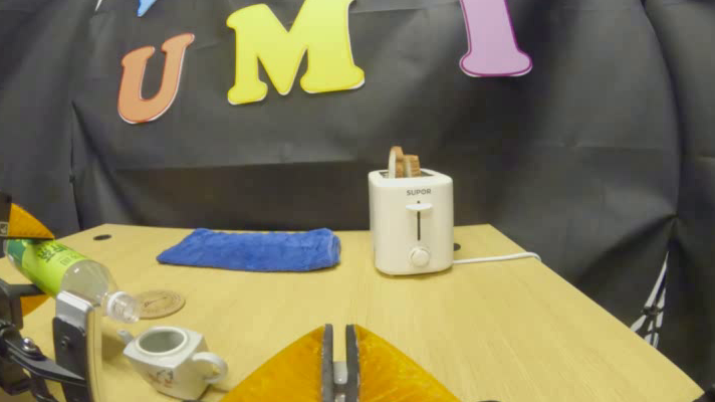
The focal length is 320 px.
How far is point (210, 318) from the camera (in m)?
0.348
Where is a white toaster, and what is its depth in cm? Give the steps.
Position in the image: (410, 200)
Edge pixels: (369, 223), (453, 220)
Span in the image = √((453 − 369)² + (223 − 220)²) = 84 px
Actual span ≈ 12.7 cm
Distance from the camera = focal length × actual span ÷ span in the image = 320 × 12.7 ÷ 84 = 48.4 cm
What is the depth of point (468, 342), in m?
0.277
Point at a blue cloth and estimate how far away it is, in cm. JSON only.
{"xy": [263, 250], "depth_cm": 57.7}
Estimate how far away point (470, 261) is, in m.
0.493
